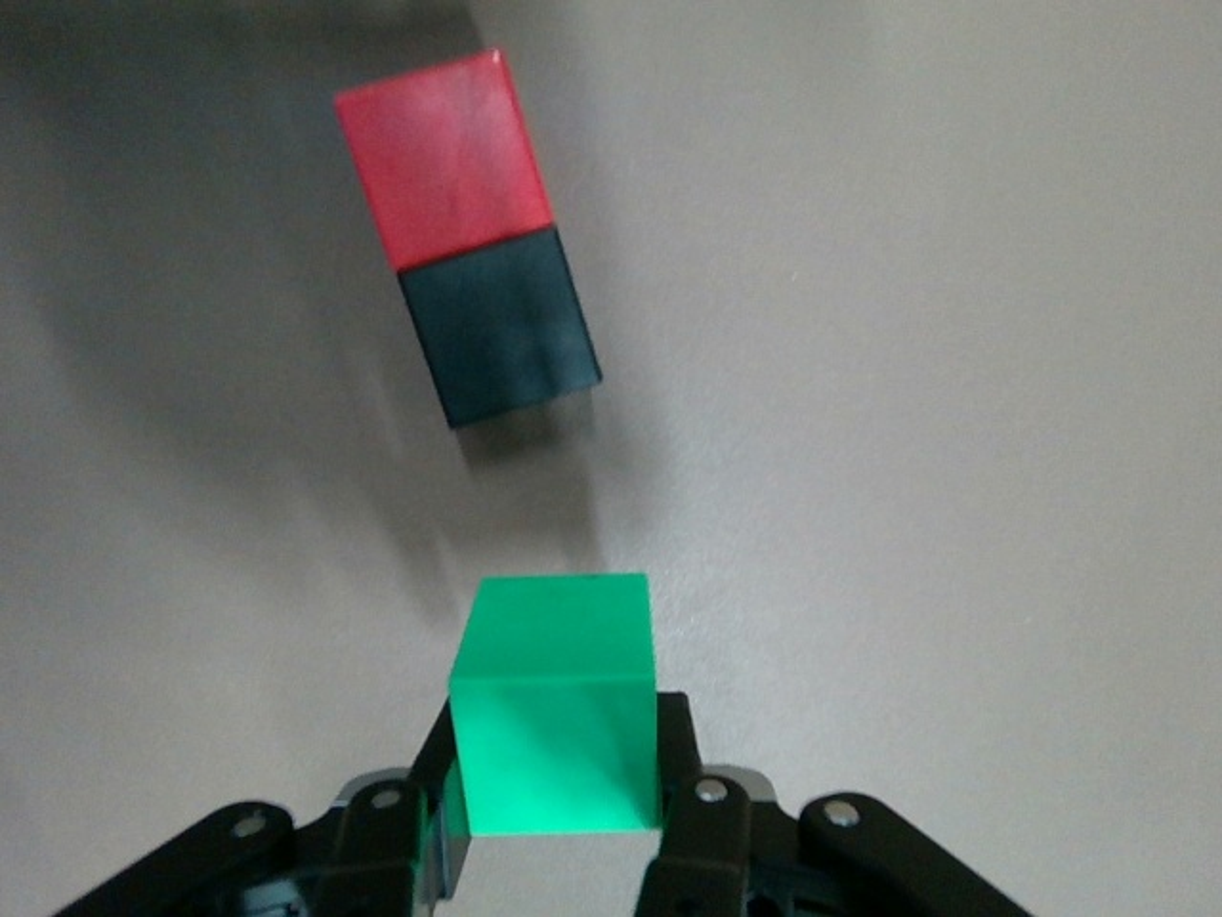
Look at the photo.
Q: What's the minimum gripper opening that fits around the green cube (mm)? No need to be exact. Return JSON.
A: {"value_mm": 34}
